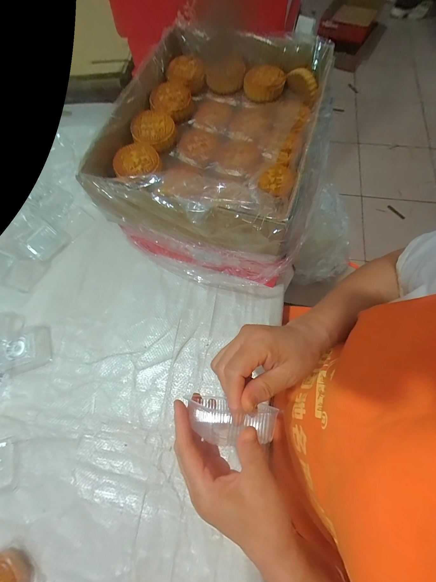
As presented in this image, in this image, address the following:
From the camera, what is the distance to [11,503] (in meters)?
0.365

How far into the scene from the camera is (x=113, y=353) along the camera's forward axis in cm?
43.6

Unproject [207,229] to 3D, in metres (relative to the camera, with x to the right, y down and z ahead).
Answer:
(-0.014, -0.083, 0.324)

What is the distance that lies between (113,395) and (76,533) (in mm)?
188

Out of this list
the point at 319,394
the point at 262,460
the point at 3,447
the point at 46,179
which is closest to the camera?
the point at 262,460

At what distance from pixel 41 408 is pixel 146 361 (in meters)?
0.189

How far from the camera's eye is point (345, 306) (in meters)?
0.299

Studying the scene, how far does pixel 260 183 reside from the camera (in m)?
0.378

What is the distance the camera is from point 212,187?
0.329 metres

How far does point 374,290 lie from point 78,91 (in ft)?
2.681

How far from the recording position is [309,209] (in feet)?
1.310

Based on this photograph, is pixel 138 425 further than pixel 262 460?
Yes

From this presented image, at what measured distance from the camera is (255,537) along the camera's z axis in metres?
0.194

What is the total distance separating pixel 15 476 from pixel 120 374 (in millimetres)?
212

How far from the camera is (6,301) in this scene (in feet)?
1.549

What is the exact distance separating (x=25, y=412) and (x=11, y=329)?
156 mm

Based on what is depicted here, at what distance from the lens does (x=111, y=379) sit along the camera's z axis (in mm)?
420

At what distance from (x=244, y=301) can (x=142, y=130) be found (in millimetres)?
335

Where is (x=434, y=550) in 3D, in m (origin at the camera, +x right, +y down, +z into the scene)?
(0.116, 0.138, 0.128)

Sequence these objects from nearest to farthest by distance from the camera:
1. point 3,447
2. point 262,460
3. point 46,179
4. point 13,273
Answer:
point 262,460 → point 3,447 → point 13,273 → point 46,179

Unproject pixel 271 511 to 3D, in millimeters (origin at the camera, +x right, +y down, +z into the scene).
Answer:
(44, 181, 197)

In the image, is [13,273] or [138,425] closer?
[138,425]

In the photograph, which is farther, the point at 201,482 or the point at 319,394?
the point at 319,394
